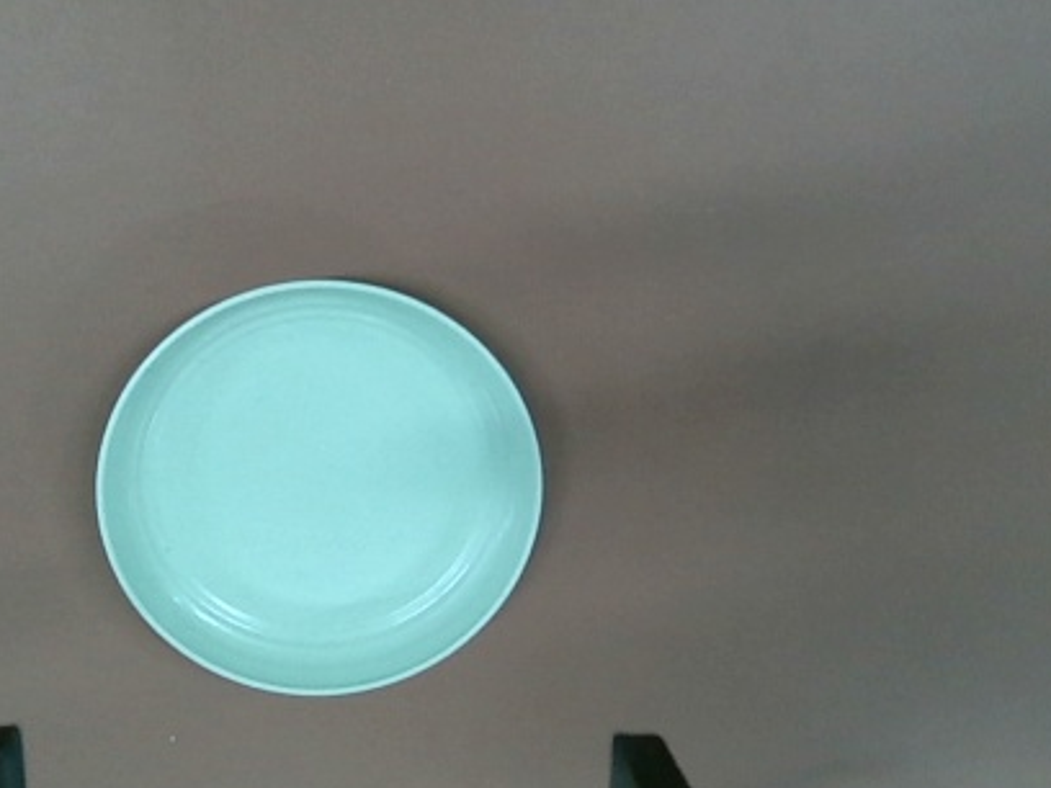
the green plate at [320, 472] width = 19.8 cm.
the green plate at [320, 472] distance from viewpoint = 46.7 cm.
